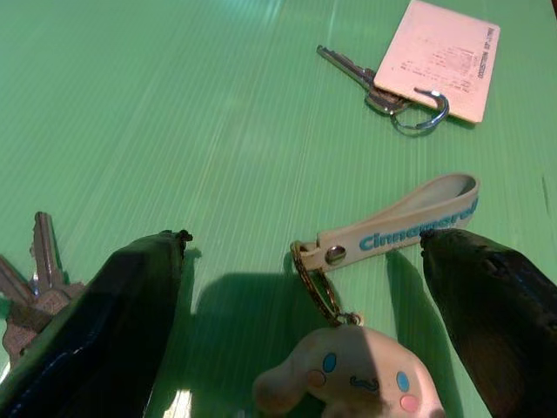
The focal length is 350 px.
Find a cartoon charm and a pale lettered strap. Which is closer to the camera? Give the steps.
Cartoon charm: pixel (343, 380), depth ≈ 8.3 cm
Pale lettered strap: pixel (405, 223), depth ≈ 11.4 cm
Comparison: 8.3 < 11.4
Closer: cartoon charm
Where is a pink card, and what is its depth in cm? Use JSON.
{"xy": [440, 57], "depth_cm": 15.8}
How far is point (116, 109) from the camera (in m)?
0.140
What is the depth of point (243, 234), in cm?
11.9
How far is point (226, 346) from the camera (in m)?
0.104
